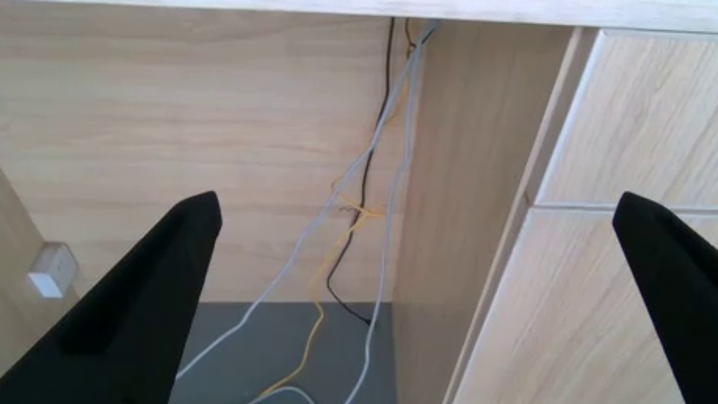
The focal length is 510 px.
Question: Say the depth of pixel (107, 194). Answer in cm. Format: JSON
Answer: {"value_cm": 95.4}

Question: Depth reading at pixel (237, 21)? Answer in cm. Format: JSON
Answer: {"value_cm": 73.7}

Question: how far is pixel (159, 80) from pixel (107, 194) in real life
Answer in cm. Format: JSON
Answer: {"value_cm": 28.2}

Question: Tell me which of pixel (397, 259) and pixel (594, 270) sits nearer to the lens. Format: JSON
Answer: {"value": "pixel (594, 270)"}

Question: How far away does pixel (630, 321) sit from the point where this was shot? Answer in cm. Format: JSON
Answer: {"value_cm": 44.7}

